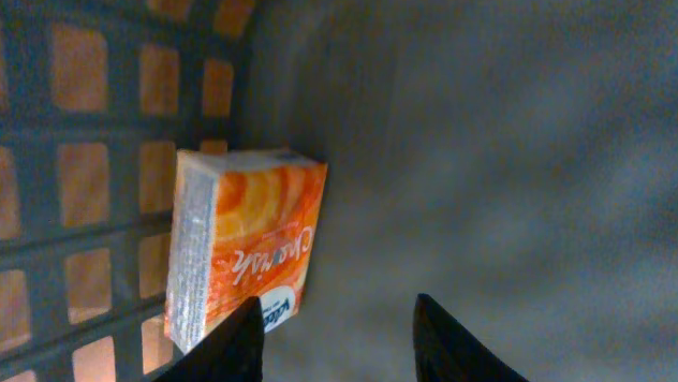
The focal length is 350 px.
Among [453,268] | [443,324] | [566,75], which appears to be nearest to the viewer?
[443,324]

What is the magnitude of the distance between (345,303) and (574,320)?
8.1 cm

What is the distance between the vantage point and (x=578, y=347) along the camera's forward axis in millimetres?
105

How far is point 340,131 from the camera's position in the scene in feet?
0.440

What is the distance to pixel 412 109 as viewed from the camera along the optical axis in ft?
0.389

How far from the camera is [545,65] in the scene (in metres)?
0.096

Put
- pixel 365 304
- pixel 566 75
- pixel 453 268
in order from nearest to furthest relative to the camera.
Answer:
pixel 566 75 → pixel 453 268 → pixel 365 304

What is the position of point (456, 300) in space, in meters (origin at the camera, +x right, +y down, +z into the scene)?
(0.041, 0.039, 0.122)

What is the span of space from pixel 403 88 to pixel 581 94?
0.169 feet

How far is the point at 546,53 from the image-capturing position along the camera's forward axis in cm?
9.5

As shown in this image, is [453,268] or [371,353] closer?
[453,268]

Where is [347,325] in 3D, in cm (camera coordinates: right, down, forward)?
(0.3, 5.7, 14.8)

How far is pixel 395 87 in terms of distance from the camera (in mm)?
120

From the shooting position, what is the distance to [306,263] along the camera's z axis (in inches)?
5.99

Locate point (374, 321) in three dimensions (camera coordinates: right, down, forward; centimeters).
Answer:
(1.5, 5.3, 14.0)

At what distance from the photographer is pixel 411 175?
0.402 feet

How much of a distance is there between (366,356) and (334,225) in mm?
57

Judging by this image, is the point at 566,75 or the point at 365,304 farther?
the point at 365,304

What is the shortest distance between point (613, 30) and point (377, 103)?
6.8 cm

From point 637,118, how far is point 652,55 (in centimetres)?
1.5

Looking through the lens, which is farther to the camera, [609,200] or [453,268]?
[453,268]

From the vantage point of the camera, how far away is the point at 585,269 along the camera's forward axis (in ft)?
0.331
